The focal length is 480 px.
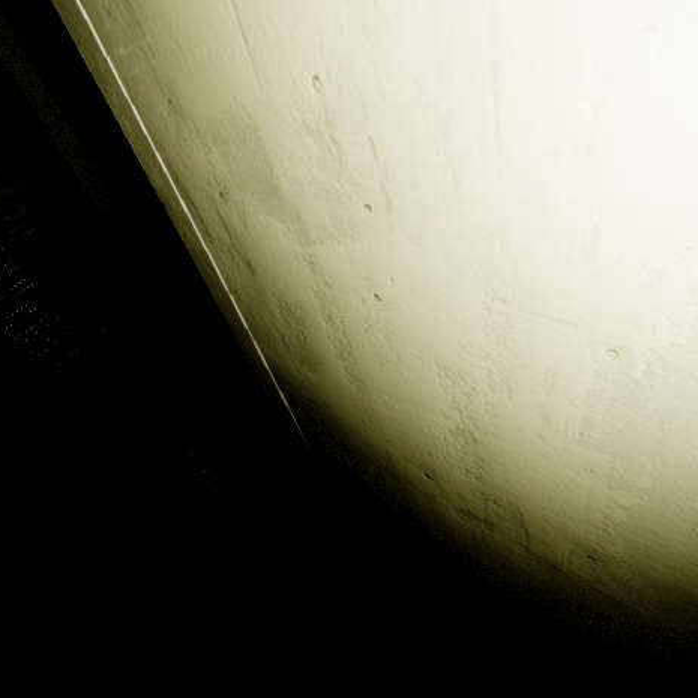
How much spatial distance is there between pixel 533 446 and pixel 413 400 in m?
0.69

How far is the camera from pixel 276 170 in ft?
7.22

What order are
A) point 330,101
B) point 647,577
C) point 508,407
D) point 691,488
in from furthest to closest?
point 647,577 → point 508,407 → point 691,488 → point 330,101

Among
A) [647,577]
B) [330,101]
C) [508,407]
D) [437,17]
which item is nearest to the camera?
[437,17]

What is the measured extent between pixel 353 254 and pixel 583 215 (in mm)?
1033

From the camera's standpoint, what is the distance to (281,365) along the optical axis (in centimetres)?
366

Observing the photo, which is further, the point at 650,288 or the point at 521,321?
the point at 521,321

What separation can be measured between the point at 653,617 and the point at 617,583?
261 millimetres

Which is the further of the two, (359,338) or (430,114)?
(359,338)

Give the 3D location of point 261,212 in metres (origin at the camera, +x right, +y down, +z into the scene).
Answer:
(-0.46, -0.71, 2.49)

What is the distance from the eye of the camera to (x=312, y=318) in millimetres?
2882

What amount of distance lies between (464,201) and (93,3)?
2.04m

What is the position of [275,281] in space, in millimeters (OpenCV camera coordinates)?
(-447, -405, 2874)

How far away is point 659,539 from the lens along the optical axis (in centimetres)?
219

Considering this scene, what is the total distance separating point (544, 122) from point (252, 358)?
297cm

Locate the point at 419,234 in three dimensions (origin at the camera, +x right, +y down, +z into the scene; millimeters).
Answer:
(272, -447, 1911)

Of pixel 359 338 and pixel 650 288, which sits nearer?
pixel 650 288

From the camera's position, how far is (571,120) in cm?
132

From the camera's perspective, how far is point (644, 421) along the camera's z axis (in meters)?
1.81

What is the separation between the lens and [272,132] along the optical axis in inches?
81.1

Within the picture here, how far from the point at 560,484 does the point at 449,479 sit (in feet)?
2.76

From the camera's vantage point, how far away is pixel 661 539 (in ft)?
7.16

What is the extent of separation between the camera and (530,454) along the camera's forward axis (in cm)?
238
